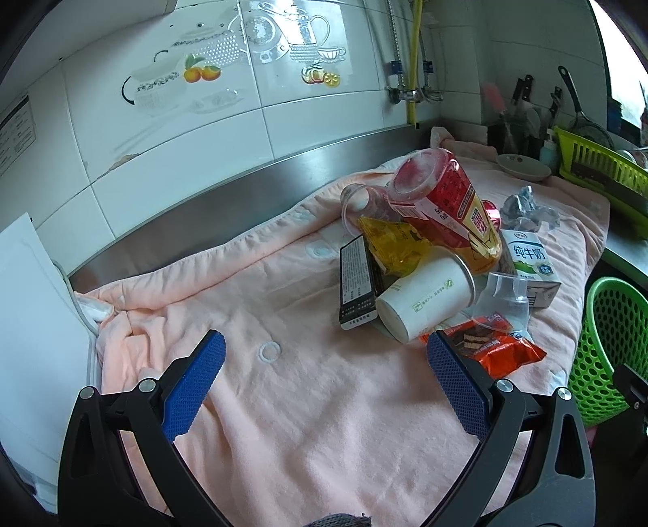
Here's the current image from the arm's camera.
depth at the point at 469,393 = 7 cm.
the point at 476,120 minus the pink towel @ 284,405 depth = 41 cm.
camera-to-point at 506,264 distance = 25 cm.
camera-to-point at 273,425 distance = 18 cm.
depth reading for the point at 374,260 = 29 cm.
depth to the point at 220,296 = 32 cm.
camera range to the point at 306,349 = 24 cm.
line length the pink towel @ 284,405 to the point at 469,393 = 17 cm.
